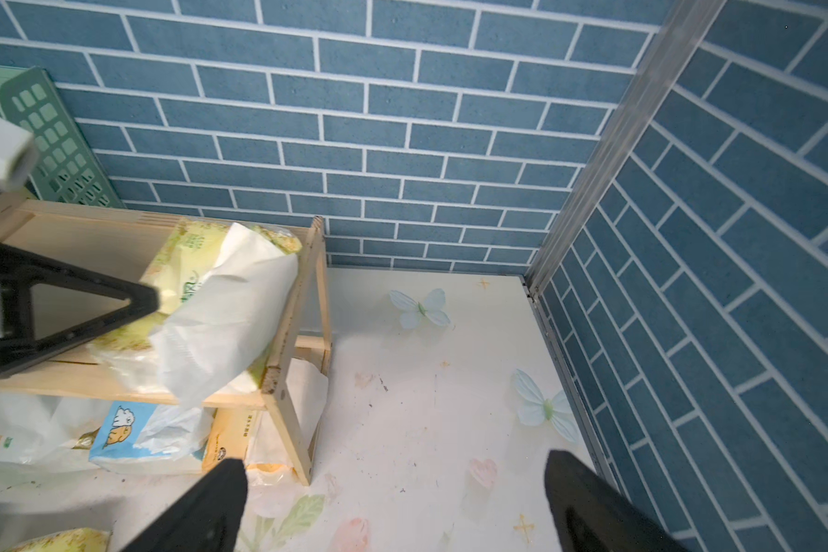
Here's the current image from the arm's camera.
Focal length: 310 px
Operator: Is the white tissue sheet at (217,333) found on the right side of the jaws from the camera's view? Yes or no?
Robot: no
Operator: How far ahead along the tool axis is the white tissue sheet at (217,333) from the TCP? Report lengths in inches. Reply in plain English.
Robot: Depth-wise, along the approach, the white tissue sheet at (217,333) lies in front of the fingers by 3.7 inches.
